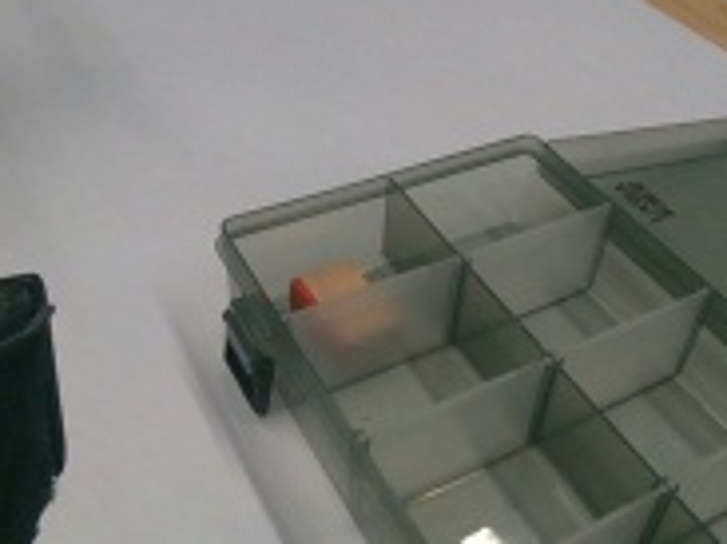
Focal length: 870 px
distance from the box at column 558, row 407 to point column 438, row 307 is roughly 2 inches
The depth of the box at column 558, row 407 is 10 inches.
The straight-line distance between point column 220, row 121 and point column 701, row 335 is 9 inches.
